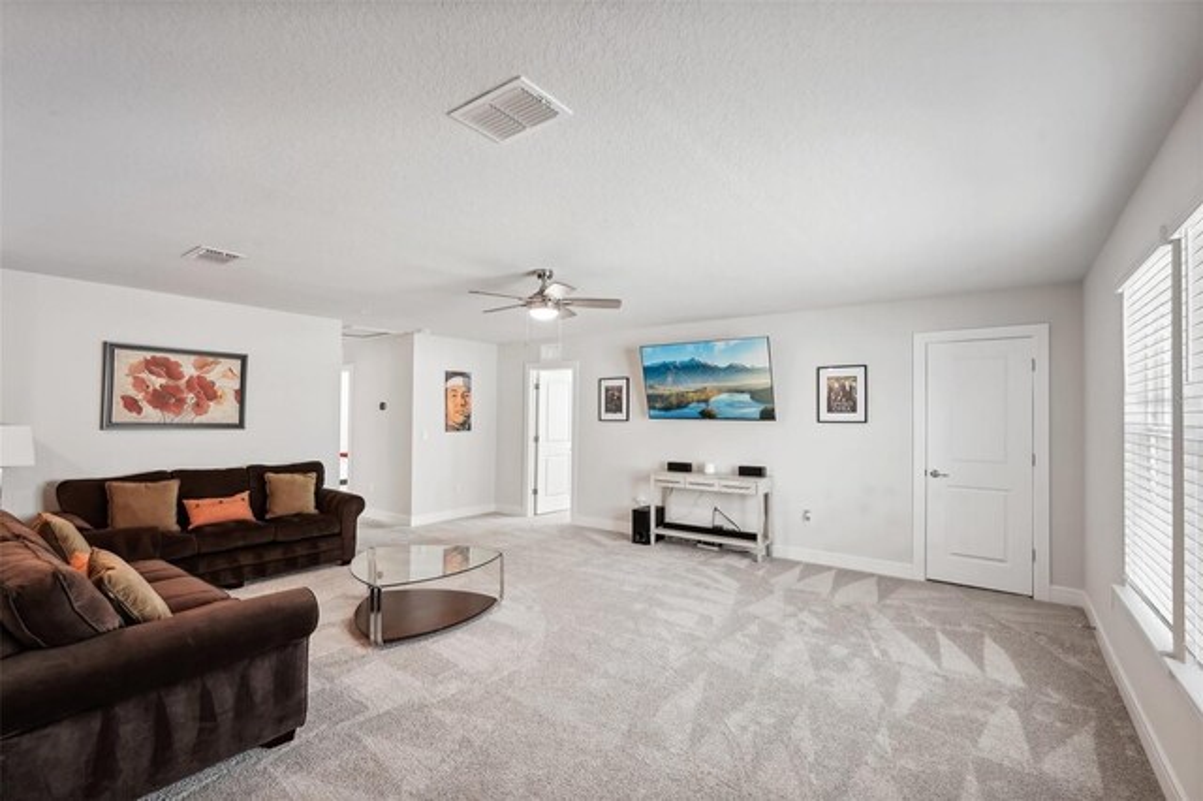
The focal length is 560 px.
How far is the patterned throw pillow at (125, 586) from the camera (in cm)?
213.7
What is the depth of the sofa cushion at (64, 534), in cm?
299.4
